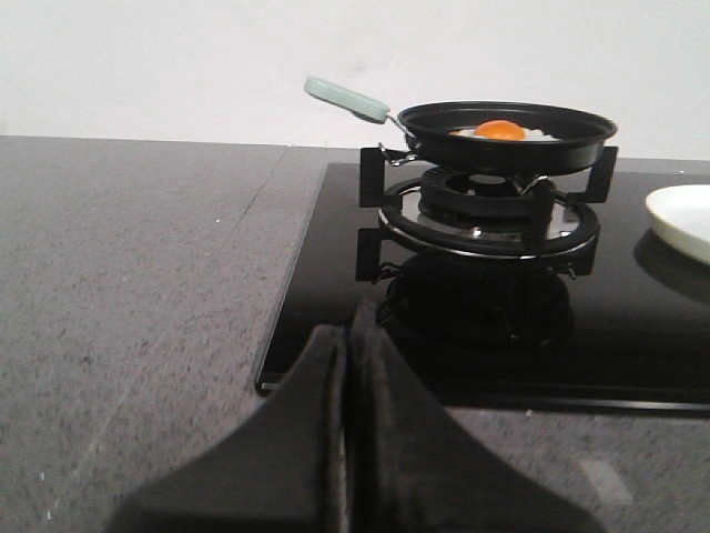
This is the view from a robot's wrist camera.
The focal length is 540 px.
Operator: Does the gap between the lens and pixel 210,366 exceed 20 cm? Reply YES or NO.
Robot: YES.
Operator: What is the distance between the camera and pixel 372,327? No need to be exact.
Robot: Looking through the camera, pixel 372,327 is about 12 cm away.
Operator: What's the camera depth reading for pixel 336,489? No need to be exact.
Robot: In camera coordinates, pixel 336,489 has a depth of 8 cm.
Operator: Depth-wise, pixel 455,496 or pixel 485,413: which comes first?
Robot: Between pixel 455,496 and pixel 485,413, the one more in the foreground is pixel 455,496.
